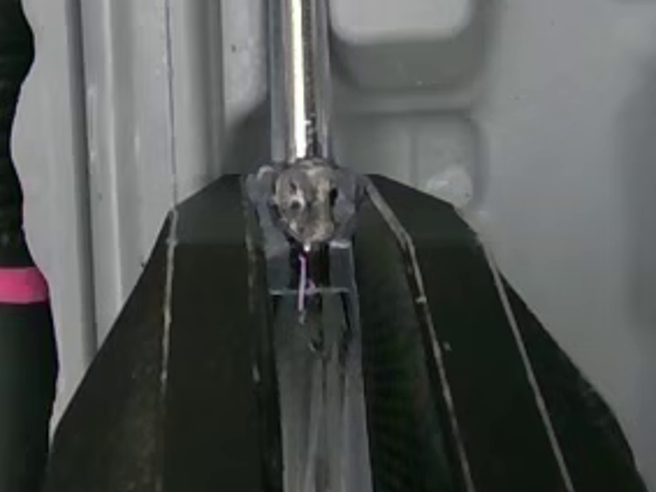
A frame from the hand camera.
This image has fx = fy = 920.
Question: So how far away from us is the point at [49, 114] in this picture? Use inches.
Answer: 4.0 in

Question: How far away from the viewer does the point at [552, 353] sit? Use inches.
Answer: 2.8 in

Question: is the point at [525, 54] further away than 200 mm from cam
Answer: no

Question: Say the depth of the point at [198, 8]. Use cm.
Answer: 9.9 cm

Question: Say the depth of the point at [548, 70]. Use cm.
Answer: 11.5 cm

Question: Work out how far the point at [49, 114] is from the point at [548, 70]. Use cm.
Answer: 6.2 cm

